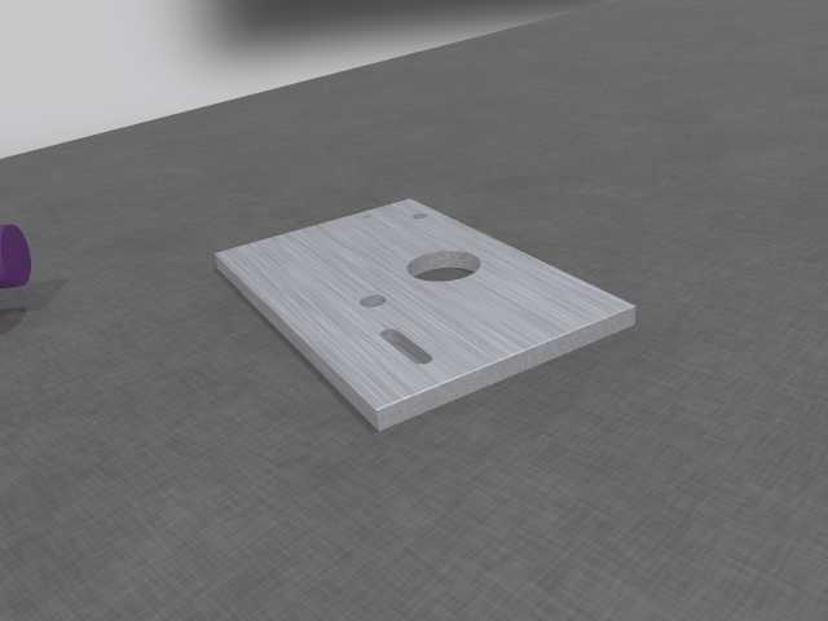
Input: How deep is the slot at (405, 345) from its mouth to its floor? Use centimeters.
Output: 0.7
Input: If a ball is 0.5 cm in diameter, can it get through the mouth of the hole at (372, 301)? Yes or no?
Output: Yes
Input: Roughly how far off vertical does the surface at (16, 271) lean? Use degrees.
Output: 0
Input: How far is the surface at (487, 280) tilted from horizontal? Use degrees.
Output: 0
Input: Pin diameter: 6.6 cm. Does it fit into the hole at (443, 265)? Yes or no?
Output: No
